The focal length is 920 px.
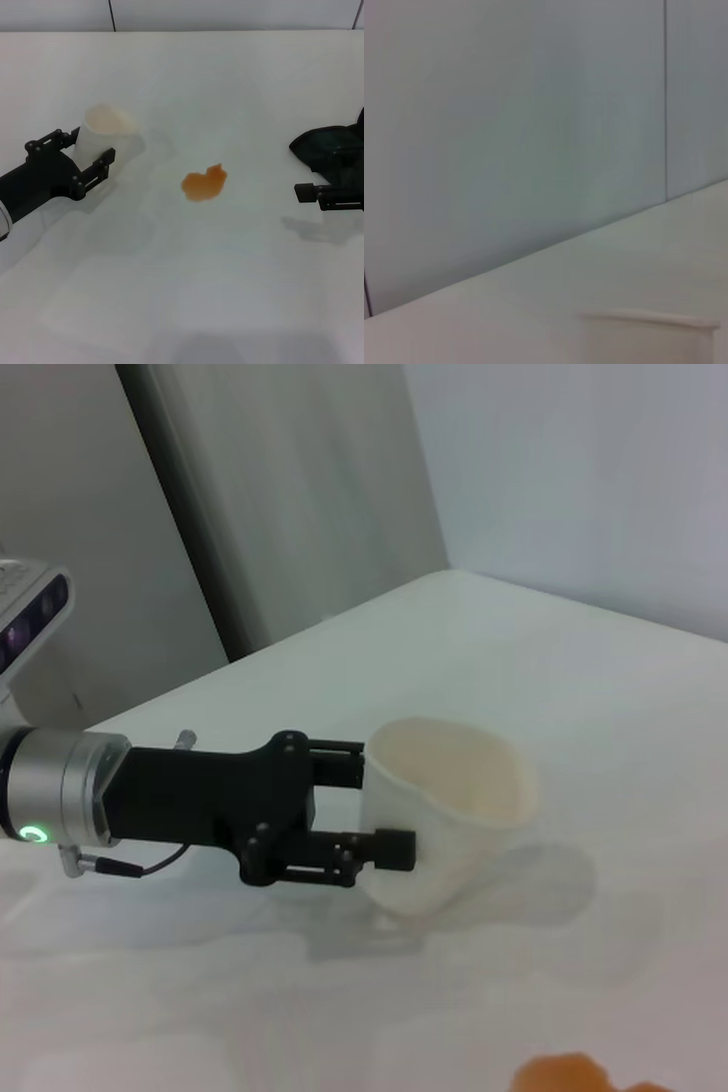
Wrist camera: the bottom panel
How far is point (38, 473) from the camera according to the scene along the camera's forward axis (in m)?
2.002

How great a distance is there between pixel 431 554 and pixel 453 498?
517mm

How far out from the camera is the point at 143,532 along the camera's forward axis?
7.100 feet

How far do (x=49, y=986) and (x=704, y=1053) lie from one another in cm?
32.4

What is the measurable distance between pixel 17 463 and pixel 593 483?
1.635m

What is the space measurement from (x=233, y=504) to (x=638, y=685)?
4.974ft

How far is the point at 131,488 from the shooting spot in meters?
2.128

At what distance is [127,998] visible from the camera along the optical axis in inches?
18.17

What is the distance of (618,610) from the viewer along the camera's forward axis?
71.4cm

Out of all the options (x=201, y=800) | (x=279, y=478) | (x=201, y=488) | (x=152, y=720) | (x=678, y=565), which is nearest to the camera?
(x=201, y=800)

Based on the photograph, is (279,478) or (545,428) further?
(279,478)

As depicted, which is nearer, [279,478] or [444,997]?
[444,997]

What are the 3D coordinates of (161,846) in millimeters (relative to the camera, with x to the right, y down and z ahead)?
(-129, 76, 581)

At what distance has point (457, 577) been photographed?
875 millimetres

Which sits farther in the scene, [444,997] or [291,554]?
[291,554]

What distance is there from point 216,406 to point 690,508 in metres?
1.404

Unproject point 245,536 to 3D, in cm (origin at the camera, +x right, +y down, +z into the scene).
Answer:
(-26.0, -41.9, 200.0)

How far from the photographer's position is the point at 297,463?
1.609 metres

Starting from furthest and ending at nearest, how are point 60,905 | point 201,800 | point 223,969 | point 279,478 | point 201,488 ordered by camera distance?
1. point 201,488
2. point 279,478
3. point 60,905
4. point 223,969
5. point 201,800

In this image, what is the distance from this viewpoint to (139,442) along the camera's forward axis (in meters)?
2.102

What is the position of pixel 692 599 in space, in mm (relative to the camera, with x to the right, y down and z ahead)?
(224, -88, 642)

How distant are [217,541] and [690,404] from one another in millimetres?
1736

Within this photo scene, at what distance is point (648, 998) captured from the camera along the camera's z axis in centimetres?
38.4
